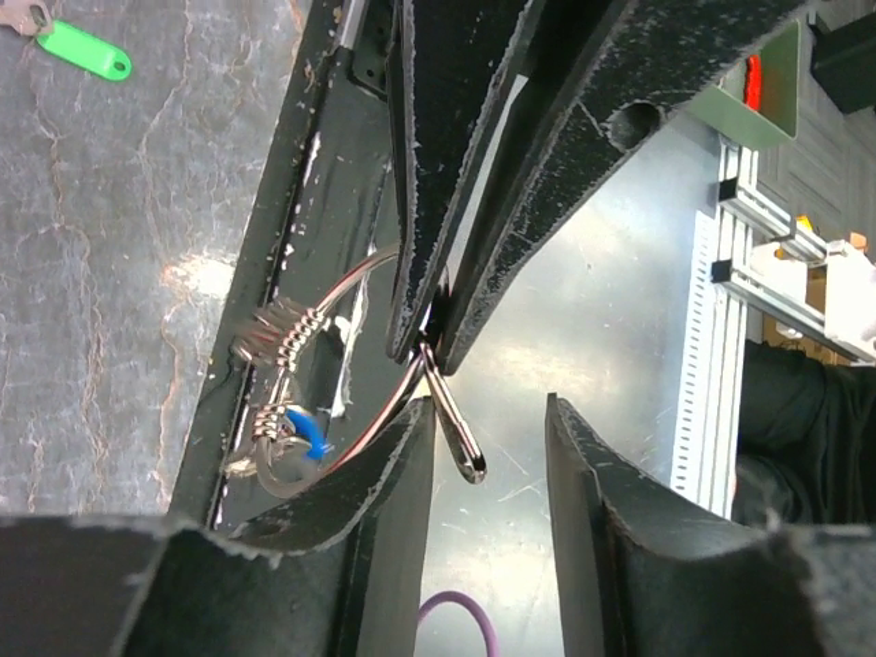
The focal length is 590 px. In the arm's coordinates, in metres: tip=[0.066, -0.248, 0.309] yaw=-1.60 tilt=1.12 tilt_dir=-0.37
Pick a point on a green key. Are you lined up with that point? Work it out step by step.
Green key: at (70, 41)
Spot straight below the gripper: (229, 406)
Offset right in the picture ~ -0.105 m
Offset up in the picture ~ 0.218 m
Picture right, in the arm's axes = (cos(yaw), sin(yaw)) = (cos(-1.60), sin(-1.60)) = (-0.029, -1.000)
Picture up, in the arm's axes = (-sin(yaw), cos(yaw)) = (1.000, -0.029)
Move = offset right * picture right + offset up * picture up = -0.105 * (-0.029, -1.000) + 0.218 * (1.000, -0.029) = (0.221, 0.099) m
Target = tip + move = (0.066, -0.248) + (0.221, 0.099) = (0.287, -0.149) m
Length of the move = sqrt(0.221**2 + 0.099**2) = 0.242 m
Lined up (within 0.02 m)? 0.242 >= 0.02, so no
